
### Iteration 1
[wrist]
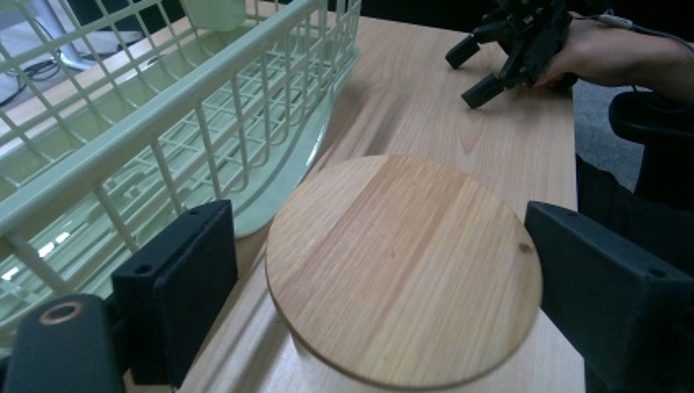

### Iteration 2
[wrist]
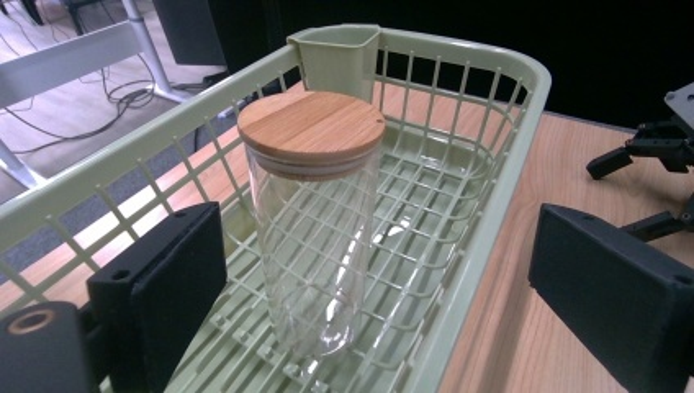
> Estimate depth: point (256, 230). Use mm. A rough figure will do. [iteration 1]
271 millimeters
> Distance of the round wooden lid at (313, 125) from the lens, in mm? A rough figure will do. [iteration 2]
156 millimeters
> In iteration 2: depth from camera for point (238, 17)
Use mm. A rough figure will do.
1496 millimeters
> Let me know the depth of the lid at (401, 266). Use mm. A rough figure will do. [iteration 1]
89 millimeters
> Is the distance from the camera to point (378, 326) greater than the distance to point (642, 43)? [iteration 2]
Nope
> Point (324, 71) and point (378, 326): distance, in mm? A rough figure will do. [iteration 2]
231 millimeters
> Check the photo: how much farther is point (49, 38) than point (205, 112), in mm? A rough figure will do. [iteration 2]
2214 millimeters
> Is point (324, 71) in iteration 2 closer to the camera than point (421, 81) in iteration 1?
Yep
